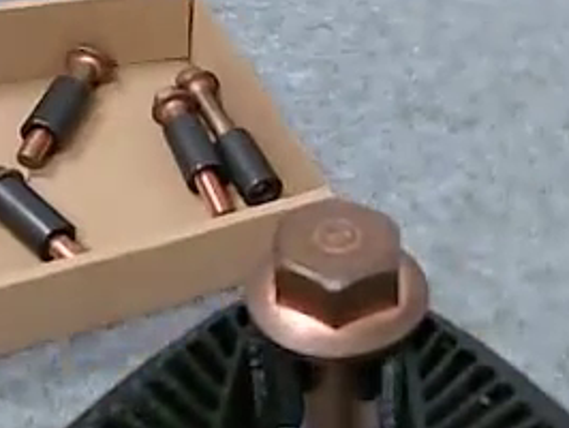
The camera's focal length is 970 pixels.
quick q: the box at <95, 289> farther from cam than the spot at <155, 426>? Yes
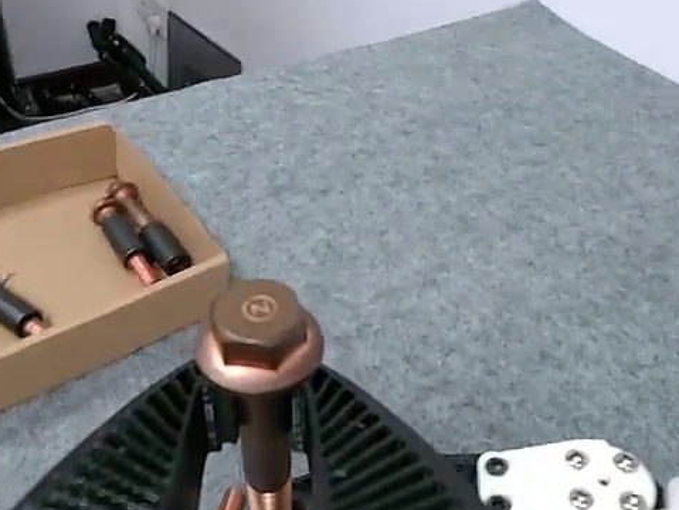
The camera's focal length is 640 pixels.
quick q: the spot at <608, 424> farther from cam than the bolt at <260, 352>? Yes
